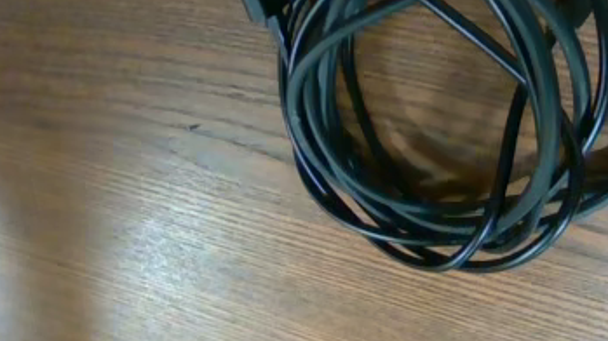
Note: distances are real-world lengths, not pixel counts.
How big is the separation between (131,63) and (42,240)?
99mm

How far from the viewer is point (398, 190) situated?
176 mm

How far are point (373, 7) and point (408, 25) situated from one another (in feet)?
0.07

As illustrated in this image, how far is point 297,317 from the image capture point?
0.21m

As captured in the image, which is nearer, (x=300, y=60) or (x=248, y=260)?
(x=300, y=60)

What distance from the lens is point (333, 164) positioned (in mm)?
166

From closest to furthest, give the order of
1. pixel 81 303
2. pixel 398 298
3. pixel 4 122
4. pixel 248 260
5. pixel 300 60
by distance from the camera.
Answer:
pixel 300 60
pixel 398 298
pixel 248 260
pixel 4 122
pixel 81 303

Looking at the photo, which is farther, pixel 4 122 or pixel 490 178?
pixel 4 122

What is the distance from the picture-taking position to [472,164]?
16.5 centimetres

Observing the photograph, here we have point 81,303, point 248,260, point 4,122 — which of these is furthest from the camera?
point 81,303

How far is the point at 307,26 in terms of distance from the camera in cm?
15.6

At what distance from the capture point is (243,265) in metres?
0.21

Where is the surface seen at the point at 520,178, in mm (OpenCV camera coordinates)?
(63, 2, 160)

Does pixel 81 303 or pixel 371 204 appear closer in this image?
pixel 371 204

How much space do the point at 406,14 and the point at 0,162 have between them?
0.590 feet

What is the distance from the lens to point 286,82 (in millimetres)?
176

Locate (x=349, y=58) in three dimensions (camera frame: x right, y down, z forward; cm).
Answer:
(1.4, -3.3, 16.8)

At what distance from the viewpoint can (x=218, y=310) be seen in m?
0.23

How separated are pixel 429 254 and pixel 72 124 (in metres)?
0.14

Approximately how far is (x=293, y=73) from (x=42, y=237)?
0.505ft

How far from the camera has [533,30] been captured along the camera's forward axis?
0.353ft

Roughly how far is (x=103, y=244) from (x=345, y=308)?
10.5 centimetres

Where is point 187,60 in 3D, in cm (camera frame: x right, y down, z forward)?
(-3.8, -3.6, 19.3)
